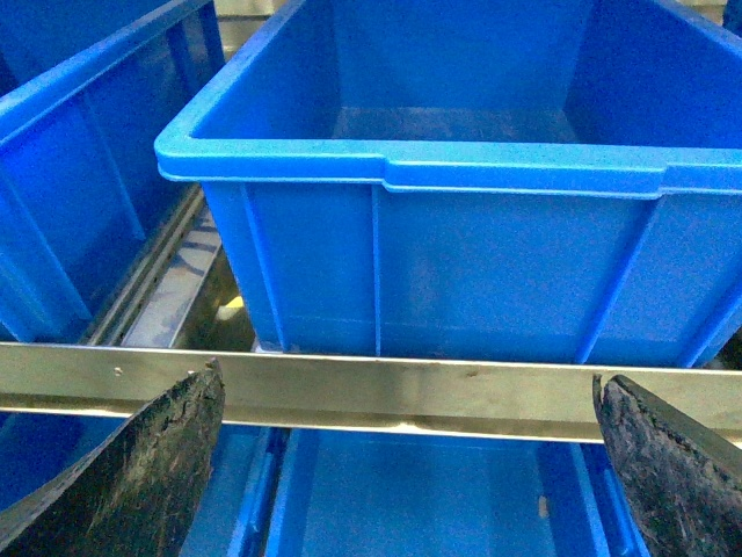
Does the claw lie to the right of the large blue crate at (x=442, y=175) here?
[1] No
[2] Yes
Answer:
1
In camera-relative terms, what left/right, up/down and forward/back movement carries the steel rail at (x=405, y=389) to the position of the large blue crate at (x=442, y=175)?
[1] right by 9 millimeters, then down by 114 millimeters, then back by 92 millimeters
[2] right by 9 millimeters, then up by 114 millimeters, then back by 92 millimeters
Answer:
2
